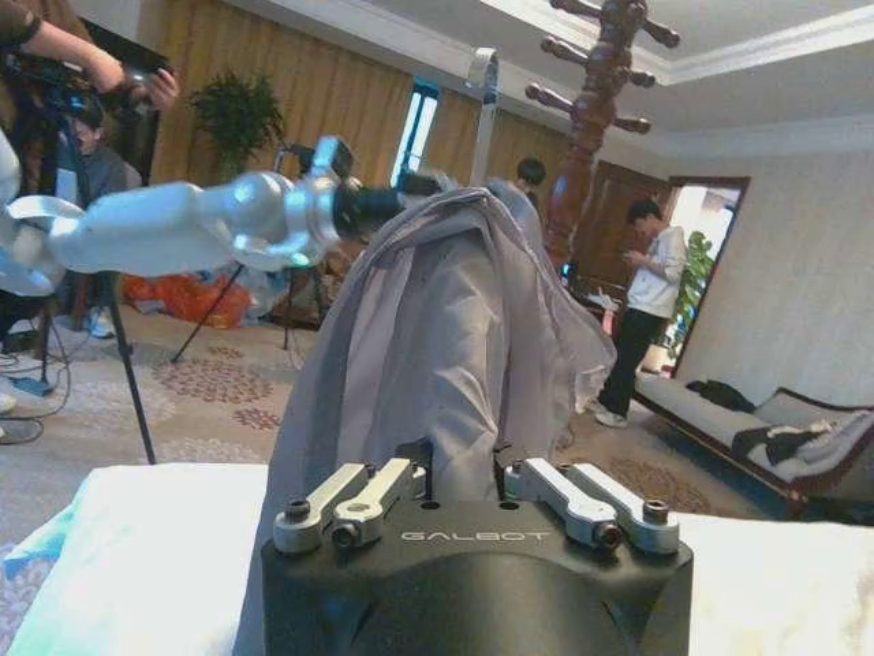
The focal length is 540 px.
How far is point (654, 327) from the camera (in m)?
3.711
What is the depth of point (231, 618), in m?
0.537
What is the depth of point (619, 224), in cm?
507.3
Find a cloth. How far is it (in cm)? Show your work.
Position in the image: (638, 328)
Endpoints: (606, 409), (647, 313)
Size in the image = √((647 − 606)² + (409 − 313)²) = 104 px
Physical size ≈ 76.5 cm
Distance from the camera = focal length × physical size / size in the image = 540 × 76.5 / 104 = 397.2 cm
